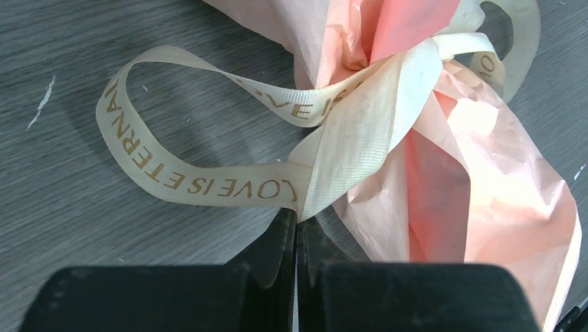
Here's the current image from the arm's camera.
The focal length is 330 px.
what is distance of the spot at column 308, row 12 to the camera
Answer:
The spot at column 308, row 12 sits about 112 millimeters away.
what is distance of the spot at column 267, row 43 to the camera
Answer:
The spot at column 267, row 43 sits about 183 millimeters away.
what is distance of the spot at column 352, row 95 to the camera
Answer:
The spot at column 352, row 95 sits about 126 millimeters away.
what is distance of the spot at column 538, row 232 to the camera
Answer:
The spot at column 538, row 232 sits about 175 millimeters away.
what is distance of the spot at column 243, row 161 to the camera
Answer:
The spot at column 243, row 161 sits about 185 millimeters away.
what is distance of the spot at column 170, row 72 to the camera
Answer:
The spot at column 170, row 72 sits about 165 millimeters away.
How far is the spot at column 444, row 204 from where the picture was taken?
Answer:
Close to 148 millimeters.
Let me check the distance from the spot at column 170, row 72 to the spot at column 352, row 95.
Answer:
My estimate is 94 millimeters.
